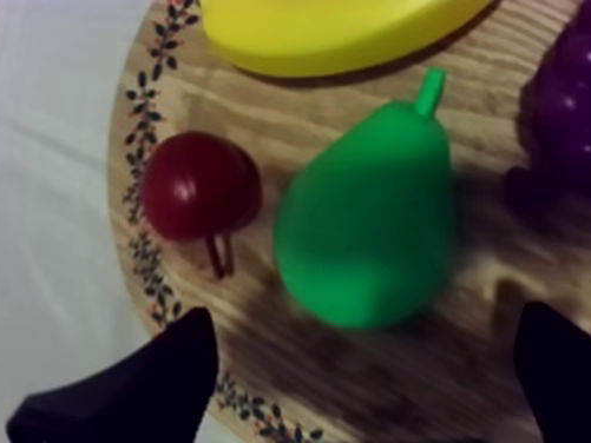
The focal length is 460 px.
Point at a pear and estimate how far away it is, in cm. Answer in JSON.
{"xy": [367, 224], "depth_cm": 14.3}
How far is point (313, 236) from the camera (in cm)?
14.8
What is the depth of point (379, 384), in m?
0.214
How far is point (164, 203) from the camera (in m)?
0.180
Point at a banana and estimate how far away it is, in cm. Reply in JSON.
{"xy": [332, 31], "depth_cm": 16.4}
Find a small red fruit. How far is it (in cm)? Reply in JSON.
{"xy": [198, 186], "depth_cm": 18.1}
